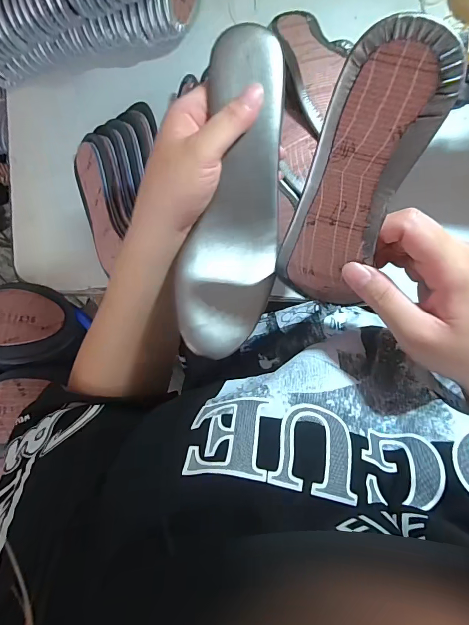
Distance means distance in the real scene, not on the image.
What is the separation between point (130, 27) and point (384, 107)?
0.36 meters

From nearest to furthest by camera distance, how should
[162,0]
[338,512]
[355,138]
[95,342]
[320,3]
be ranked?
[355,138] → [338,512] → [95,342] → [162,0] → [320,3]

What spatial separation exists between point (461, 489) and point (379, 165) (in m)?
0.19

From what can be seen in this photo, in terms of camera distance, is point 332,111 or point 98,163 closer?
point 332,111

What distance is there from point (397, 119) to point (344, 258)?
0.282 ft

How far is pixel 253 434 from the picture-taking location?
0.22 meters

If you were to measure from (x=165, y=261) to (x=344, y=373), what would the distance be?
0.529 feet

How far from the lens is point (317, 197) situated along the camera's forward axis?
0.22 metres

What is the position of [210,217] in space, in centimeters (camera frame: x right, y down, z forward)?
(-1.9, -7.5, 29.0)

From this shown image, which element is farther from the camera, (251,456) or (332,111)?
(251,456)

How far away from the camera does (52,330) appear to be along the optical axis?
490mm

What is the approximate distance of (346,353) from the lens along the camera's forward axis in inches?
10.98

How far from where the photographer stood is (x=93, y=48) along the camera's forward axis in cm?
41.7

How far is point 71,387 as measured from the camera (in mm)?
359

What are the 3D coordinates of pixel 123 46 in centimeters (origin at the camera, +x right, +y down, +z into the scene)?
(-12.5, -30.3, 41.5)

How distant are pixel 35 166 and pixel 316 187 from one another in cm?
44.3

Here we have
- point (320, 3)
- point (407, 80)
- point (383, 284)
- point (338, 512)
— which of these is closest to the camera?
point (407, 80)

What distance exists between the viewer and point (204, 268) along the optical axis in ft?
0.92

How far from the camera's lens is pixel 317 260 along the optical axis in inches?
9.71

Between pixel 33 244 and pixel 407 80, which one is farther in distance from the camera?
pixel 33 244

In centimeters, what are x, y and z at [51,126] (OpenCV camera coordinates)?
(-24.5, -24.8, 48.9)

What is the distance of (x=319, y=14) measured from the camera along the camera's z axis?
1.415 ft

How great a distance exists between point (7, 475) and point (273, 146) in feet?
1.11
